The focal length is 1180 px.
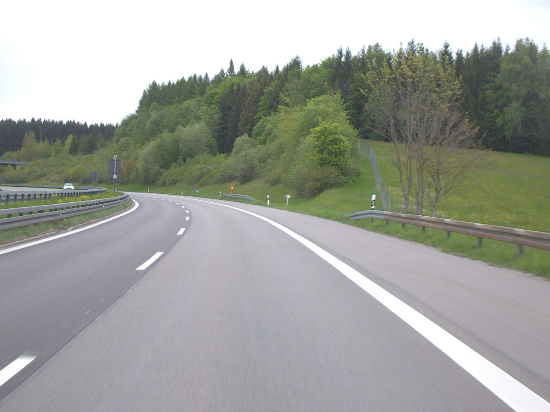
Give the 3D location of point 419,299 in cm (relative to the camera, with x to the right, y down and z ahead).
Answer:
(200, 129, 1635)

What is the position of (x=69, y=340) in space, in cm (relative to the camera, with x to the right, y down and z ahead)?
(-207, 135, 1187)

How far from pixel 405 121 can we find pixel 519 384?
53071 millimetres

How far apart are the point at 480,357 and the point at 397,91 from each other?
51.9 m

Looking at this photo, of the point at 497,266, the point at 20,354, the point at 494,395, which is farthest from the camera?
the point at 497,266

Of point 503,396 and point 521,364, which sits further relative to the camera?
point 521,364

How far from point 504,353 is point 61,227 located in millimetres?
30810

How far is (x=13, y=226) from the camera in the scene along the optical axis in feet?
108

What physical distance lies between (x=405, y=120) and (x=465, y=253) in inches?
1390

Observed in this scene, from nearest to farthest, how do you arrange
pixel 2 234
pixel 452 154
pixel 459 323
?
pixel 459 323 → pixel 2 234 → pixel 452 154

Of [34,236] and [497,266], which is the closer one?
[497,266]

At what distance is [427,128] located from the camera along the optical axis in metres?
61.6

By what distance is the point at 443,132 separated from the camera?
203ft

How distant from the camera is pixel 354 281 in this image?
19.5 meters

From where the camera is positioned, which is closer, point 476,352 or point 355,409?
point 355,409

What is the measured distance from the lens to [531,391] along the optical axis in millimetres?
8886

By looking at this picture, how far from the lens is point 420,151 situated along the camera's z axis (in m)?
62.6

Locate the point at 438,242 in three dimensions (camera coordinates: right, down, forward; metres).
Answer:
(4.51, 1.00, 32.61)

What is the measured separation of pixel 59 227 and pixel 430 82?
2693 centimetres

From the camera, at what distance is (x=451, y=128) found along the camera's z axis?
5896cm

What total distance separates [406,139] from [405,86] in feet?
14.0

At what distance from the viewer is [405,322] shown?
534 inches

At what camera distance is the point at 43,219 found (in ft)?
124
